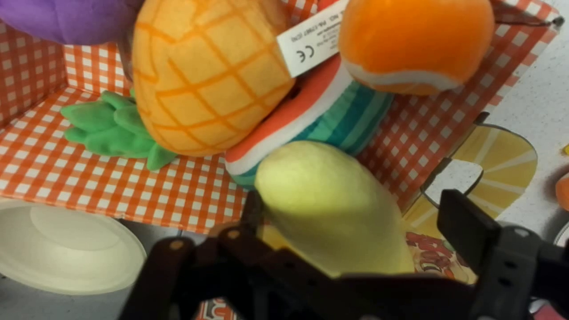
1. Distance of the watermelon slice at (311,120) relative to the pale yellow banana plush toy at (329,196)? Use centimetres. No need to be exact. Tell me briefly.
About 4 centimeters.
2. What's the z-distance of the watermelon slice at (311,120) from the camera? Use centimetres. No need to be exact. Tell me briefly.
I'd say 15 centimeters.
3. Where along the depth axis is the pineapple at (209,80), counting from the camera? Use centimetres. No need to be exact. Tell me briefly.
I'd say 14 centimeters.
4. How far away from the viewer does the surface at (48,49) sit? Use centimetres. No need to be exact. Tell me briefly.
Somewhere near 21 centimeters.
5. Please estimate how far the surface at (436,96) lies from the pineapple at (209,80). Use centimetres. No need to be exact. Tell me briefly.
Best guess: 13 centimeters.
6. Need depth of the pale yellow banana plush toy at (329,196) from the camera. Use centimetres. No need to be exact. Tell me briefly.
Looks like 14 centimeters.
